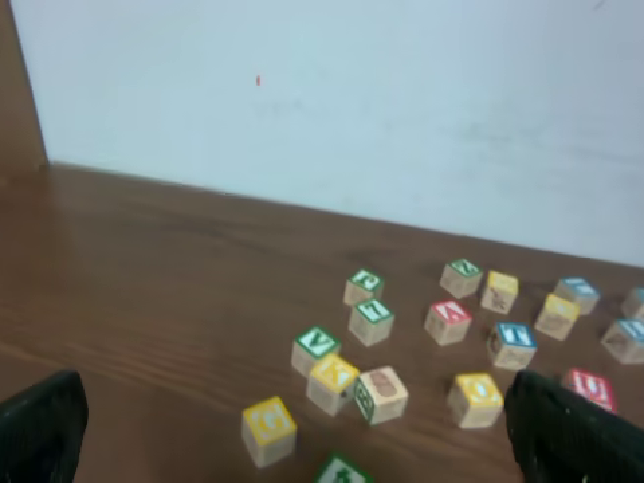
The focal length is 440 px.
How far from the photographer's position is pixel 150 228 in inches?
21.49

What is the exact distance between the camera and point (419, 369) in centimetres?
40.4

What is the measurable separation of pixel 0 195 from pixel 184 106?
28.4 cm

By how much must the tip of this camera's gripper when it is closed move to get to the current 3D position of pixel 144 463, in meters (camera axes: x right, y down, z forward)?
(-0.117, 0.122, 0.201)

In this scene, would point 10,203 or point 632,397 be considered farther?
point 10,203

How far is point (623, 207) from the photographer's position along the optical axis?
572mm

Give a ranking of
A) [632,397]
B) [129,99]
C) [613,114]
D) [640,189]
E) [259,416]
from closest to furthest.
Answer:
[259,416], [632,397], [613,114], [640,189], [129,99]

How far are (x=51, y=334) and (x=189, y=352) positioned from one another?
0.128m

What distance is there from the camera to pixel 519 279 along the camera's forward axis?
1.797 ft

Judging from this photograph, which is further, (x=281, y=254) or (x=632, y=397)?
(x=281, y=254)

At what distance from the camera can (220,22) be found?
1.754 ft

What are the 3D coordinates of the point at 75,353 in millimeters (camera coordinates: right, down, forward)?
(-215, 98, 366)

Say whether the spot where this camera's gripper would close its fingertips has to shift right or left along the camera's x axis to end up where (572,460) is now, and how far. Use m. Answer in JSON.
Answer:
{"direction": "right", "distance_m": 0.051}

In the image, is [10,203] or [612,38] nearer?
[612,38]

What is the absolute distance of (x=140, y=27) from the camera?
21.73 inches

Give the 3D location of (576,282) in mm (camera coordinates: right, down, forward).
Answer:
(281, 46, 500)

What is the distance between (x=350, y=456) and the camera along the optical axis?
0.323 m

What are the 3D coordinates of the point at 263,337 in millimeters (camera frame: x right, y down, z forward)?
(-56, 91, 412)

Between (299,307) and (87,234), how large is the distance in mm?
285

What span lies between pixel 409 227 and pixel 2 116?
598mm

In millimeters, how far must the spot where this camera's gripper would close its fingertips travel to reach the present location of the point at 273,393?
283

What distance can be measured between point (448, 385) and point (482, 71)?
0.356m

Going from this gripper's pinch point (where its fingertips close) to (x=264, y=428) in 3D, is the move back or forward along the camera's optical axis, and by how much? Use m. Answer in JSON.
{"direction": "forward", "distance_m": 0.204}

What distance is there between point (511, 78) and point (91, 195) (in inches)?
22.36

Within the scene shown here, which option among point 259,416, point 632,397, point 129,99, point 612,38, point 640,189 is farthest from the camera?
point 129,99

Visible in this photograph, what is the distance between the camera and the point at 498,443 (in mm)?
350

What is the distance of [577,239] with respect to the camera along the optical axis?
1.978 ft
